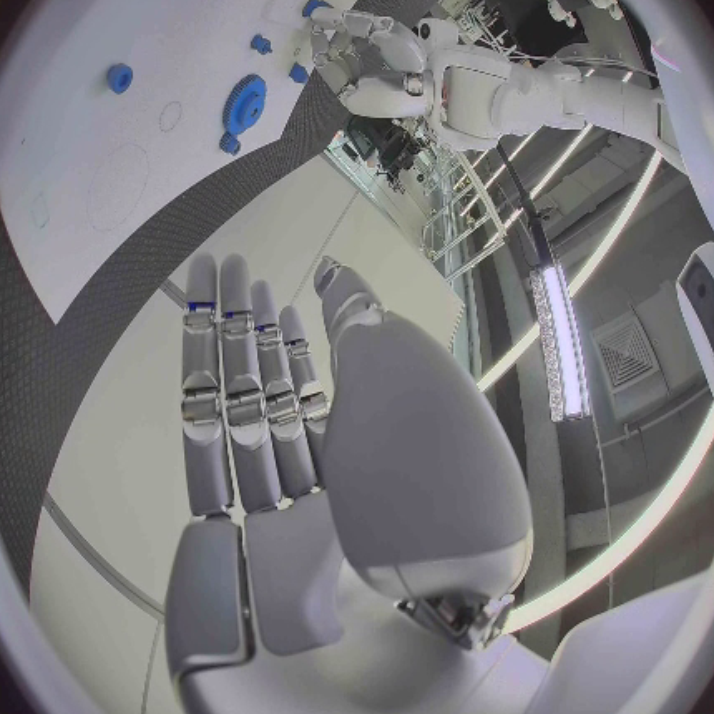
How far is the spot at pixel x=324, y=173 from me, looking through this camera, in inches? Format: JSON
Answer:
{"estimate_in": 41.1}
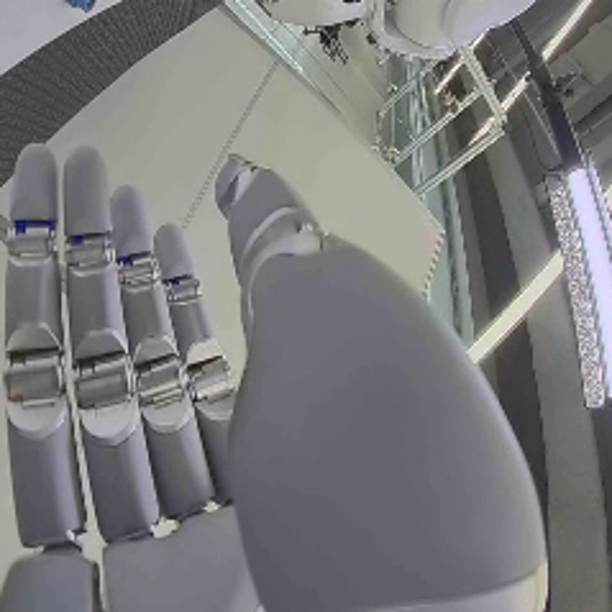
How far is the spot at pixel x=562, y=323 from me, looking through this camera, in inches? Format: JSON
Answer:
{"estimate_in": 79.9}
